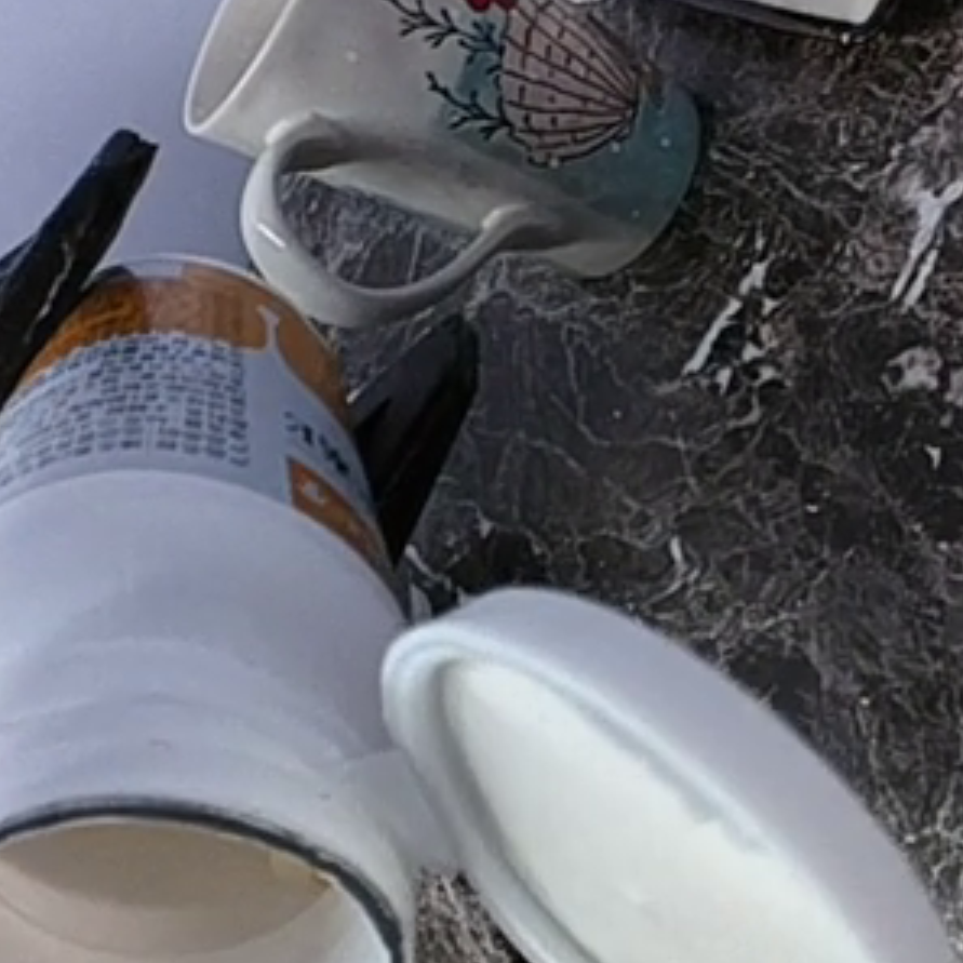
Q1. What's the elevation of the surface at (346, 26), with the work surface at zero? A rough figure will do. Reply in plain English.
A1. Relative to the work surface, the height of the surface at (346, 26) is 122 mm.

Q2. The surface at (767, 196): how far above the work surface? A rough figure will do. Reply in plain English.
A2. Measured up from the work surface, the surface at (767, 196) is at 0 mm.

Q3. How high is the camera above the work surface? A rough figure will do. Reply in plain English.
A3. The camera is 200 mm above the work surface.

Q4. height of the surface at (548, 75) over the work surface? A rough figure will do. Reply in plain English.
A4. Measured up from the work surface, the surface at (548, 75) is at 62 mm.

